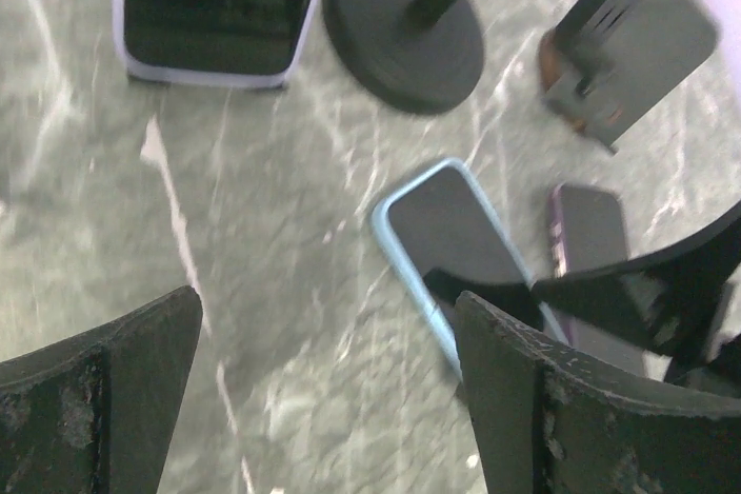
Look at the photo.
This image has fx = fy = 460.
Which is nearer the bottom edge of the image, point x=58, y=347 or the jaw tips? point x=58, y=347
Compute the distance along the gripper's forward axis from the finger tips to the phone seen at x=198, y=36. 9.6 cm
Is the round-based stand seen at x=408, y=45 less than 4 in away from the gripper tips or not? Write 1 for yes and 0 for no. 0
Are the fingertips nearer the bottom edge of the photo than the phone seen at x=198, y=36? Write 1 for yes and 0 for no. 1
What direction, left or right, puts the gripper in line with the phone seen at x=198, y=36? left
